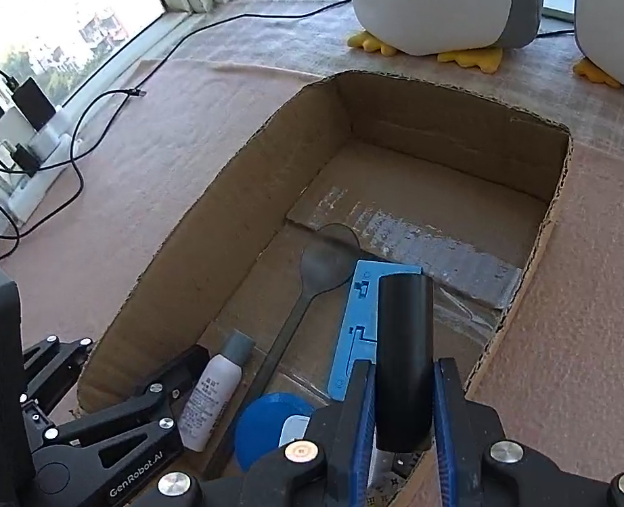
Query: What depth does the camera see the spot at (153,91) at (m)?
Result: Around 0.485m.
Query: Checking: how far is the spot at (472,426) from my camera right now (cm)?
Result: It's roughly 8.1cm from the lens.
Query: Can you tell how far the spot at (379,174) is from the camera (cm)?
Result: Somewhere near 27.3cm.
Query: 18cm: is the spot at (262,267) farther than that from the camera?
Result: yep
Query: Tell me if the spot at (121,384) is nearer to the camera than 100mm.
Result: nope
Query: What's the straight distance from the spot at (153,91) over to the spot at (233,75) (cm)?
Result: About 13.4cm.
